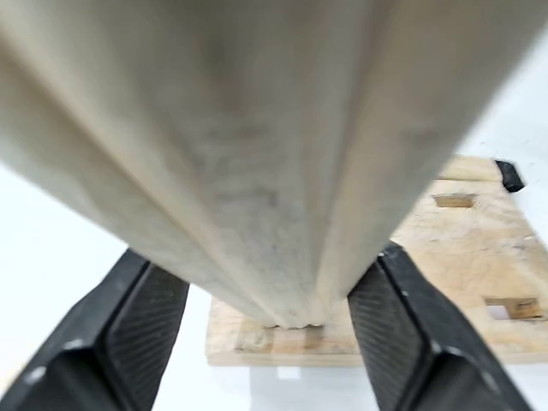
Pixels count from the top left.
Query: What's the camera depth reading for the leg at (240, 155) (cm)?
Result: 3.7
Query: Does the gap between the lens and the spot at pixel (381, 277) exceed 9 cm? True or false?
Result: false
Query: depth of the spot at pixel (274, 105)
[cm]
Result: 3.2
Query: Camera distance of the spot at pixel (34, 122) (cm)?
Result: 3.3
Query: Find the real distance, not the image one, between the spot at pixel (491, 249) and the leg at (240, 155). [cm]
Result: 17.3
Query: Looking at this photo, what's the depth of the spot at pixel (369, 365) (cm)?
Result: 7.0
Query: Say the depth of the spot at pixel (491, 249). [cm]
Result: 14.8
